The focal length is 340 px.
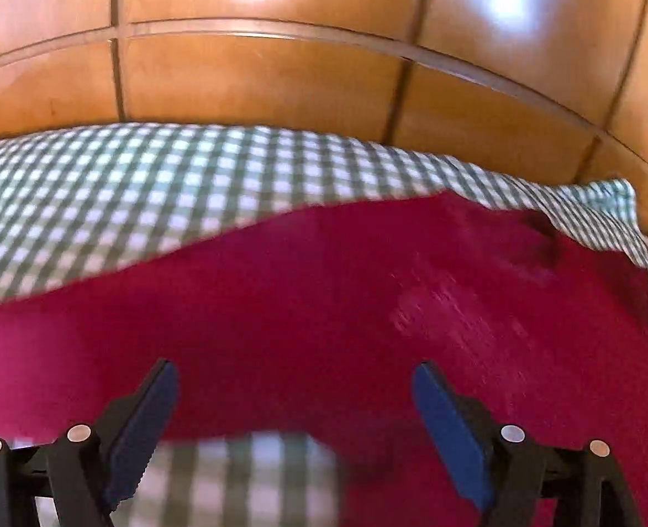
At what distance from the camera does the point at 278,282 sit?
23.7 cm

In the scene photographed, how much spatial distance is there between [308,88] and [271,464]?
0.46 meters

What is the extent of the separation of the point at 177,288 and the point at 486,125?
503 millimetres

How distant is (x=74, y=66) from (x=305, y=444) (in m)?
0.60

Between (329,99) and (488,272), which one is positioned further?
(329,99)

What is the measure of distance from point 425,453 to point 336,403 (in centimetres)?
5.8

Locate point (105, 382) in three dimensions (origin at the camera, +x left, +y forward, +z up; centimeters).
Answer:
(12.7, 16.1, -6.9)

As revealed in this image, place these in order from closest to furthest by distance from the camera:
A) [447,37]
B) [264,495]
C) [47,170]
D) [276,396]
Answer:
[264,495] → [276,396] → [47,170] → [447,37]

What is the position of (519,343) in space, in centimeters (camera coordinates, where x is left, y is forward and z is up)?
(-14.8, 22.1, -5.7)

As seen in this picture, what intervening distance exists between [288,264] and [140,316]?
112 millimetres

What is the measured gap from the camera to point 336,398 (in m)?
0.18

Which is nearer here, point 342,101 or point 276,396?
point 276,396

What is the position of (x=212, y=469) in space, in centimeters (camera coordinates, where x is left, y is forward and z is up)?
(5.7, 14.9, -10.8)

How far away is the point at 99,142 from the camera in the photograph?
1.162ft

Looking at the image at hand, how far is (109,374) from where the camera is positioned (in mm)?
165

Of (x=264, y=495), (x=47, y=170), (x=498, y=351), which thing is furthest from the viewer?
(x=47, y=170)

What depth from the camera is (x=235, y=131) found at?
0.40 meters

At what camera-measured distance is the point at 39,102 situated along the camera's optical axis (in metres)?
0.38

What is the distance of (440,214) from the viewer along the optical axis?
31.4cm

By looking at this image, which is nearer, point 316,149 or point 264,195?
point 264,195

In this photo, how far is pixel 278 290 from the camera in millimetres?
232

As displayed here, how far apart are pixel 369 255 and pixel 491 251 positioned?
12.1 cm

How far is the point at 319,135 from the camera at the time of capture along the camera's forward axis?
0.44 metres
